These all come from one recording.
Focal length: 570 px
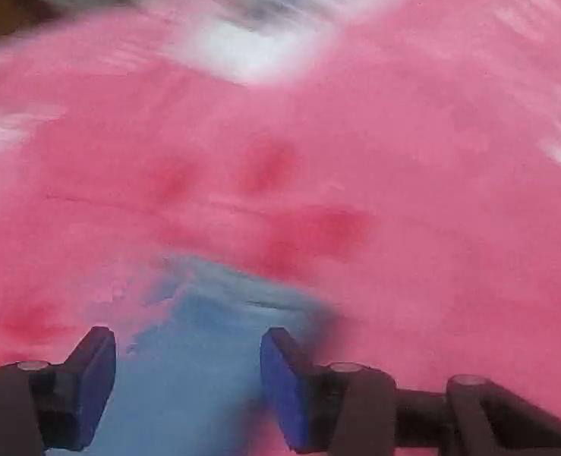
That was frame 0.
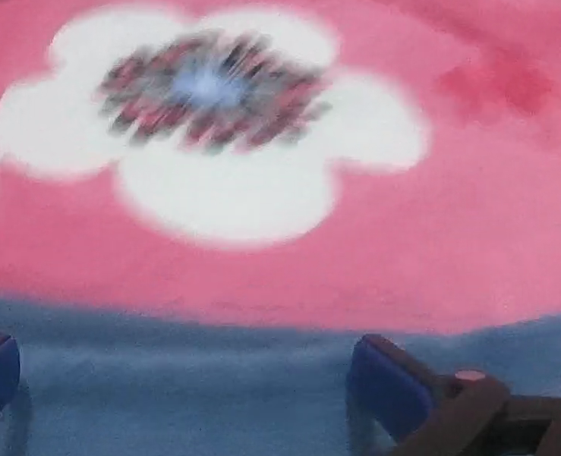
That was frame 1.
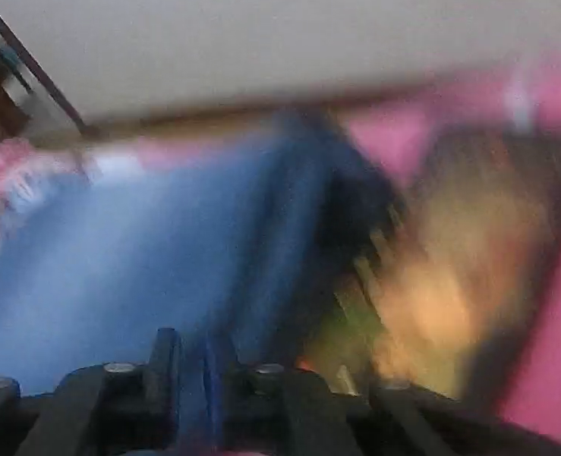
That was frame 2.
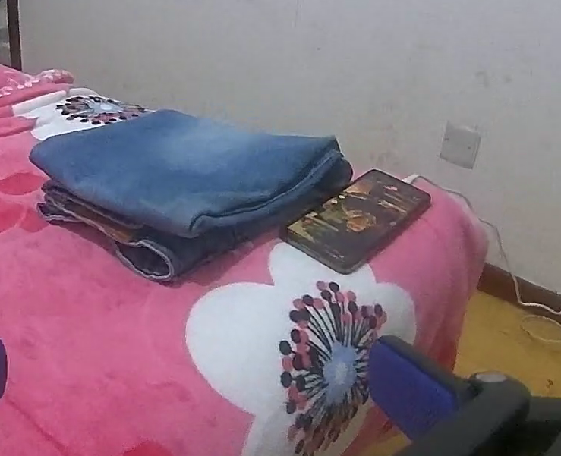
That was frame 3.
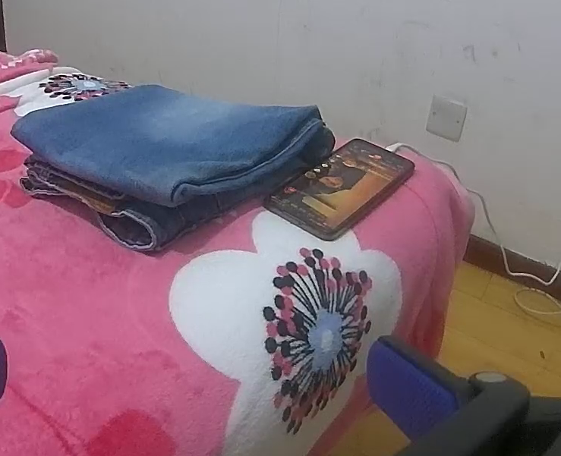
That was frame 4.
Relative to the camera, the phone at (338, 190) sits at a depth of 49.1 centimetres.
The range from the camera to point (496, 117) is 114.3 centimetres.
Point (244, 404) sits 31.4 centimetres from the camera.
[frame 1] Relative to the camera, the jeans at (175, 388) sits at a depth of 15.2 centimetres.
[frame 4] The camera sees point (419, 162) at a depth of 56.0 centimetres.
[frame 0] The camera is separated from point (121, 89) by 51.2 centimetres.
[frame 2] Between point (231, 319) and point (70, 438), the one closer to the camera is point (70, 438).
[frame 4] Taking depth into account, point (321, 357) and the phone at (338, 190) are 16.4 centimetres apart.
